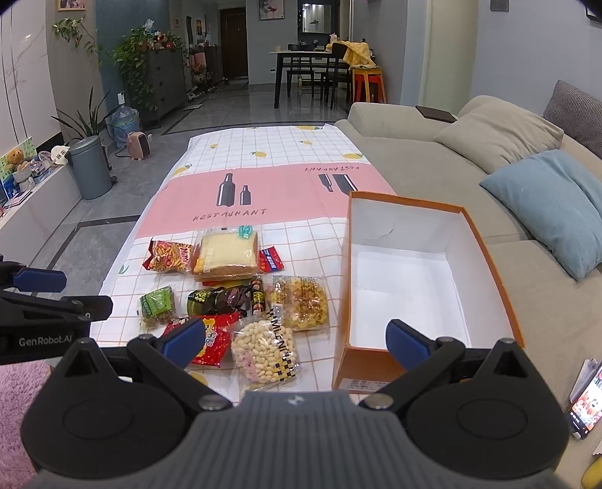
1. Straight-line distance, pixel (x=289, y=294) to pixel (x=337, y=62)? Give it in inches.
130.7 inches
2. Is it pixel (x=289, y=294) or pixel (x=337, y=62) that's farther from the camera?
pixel (x=337, y=62)
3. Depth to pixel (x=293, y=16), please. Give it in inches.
140.0 inches
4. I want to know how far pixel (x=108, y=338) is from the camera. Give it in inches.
14.2 inches
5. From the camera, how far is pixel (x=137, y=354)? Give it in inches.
2.7 inches
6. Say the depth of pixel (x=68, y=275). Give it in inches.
39.3 inches
